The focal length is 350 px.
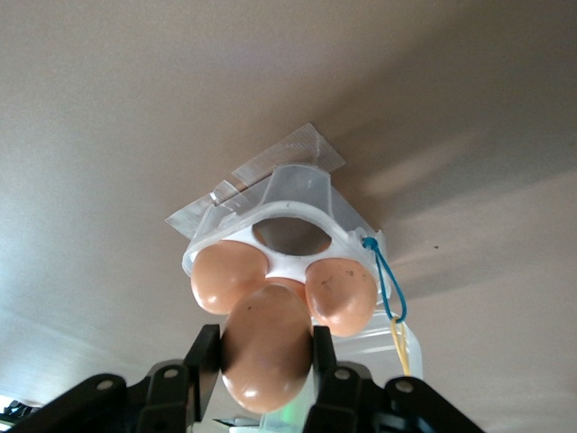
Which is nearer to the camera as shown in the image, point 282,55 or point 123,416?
point 123,416

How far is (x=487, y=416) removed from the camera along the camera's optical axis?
0.458m

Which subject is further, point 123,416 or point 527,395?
point 527,395

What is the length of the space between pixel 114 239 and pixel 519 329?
0.330 metres

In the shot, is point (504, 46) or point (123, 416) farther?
point (504, 46)

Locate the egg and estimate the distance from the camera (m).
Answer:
[268, 356], 0.133 m

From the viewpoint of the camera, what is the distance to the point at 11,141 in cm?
20.7

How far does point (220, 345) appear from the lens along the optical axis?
0.492 feet

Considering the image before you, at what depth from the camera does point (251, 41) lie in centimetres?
14.1

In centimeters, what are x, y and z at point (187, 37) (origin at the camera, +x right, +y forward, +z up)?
(-4.3, 14.4, 7.5)

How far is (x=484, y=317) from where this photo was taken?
27.3 centimetres

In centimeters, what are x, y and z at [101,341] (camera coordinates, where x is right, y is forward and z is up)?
(-26.1, 47.6, -17.0)

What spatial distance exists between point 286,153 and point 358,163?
3.7 cm

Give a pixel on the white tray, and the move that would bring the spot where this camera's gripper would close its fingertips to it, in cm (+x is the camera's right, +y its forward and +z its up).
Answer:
(288, 264), offset (0.9, 4.6, 3.2)

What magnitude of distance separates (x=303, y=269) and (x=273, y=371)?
0.083 m

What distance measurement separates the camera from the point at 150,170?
0.207 metres

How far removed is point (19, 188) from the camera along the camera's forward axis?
9.53 inches

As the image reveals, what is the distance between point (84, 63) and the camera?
160 millimetres

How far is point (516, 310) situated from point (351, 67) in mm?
227
